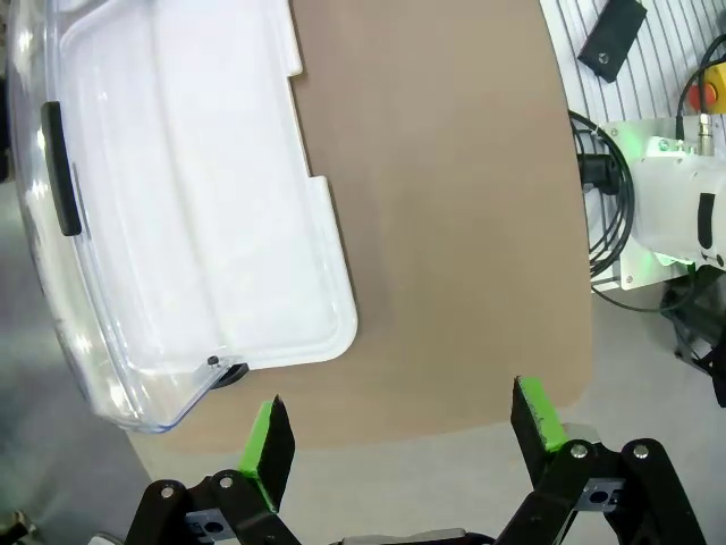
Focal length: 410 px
Tell me how far into the scene point [166, 270] sits, measured from the camera.
Point [166, 270] sits about 37.8cm away.
What's the depth of point [650, 59] in this frame?
Point [650, 59] sits about 44.7cm away.
From point [482, 252], how far is point [431, 137]?
Around 12.4cm.
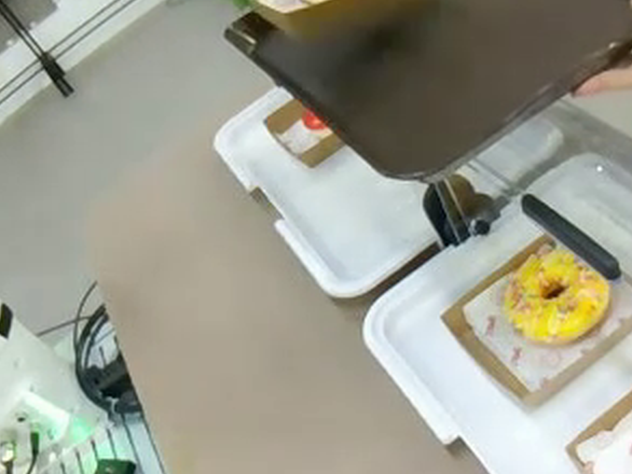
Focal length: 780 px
Tell me how far into the scene point [63, 197] sits, measured from the camera.
Point [63, 197] sits about 318.5cm away.
What's the depth of point [397, 57] in this frame?
Point [397, 57] sits about 61.6cm away.
From point [397, 57], how far is point [63, 197]?
Around 280.5cm.
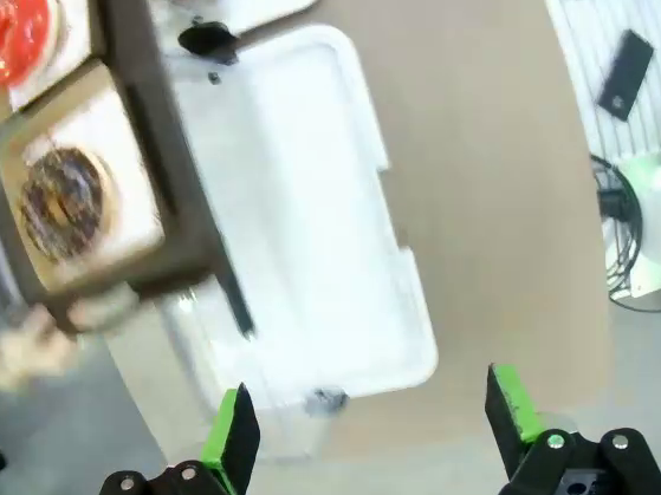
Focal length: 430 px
Tell me how far into the scene point [478, 323] sits, measured from the camera.
Point [478, 323] sits about 52.5cm away.
What's the depth of point [347, 156] in this frame?
Point [347, 156] sits about 46.4cm away.
From point [478, 323], how far is point [347, 156]?
Around 26.8cm.
